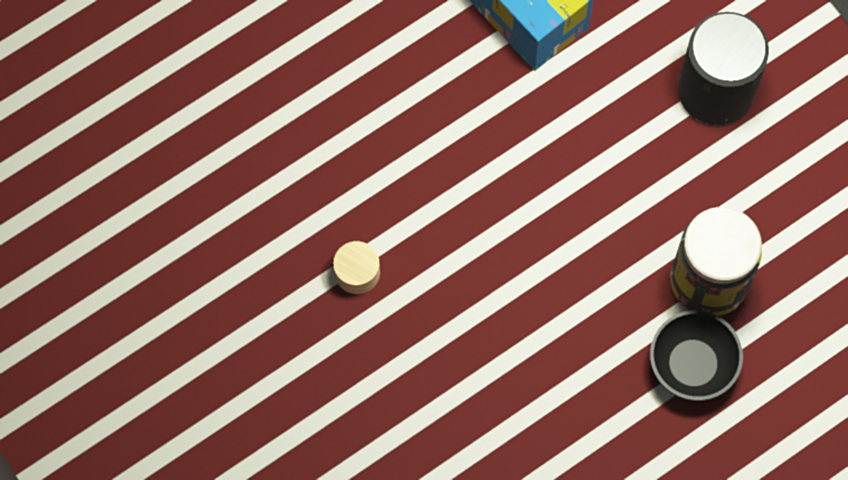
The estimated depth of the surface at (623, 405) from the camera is 2.14 meters.
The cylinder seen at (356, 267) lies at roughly 2.15 meters from the camera.
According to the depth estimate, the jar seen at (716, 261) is 2.06 meters from the camera.
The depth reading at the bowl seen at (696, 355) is 2.15 meters.
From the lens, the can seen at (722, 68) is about 2.12 meters away.
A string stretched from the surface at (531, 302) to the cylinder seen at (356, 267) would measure 0.17 meters.
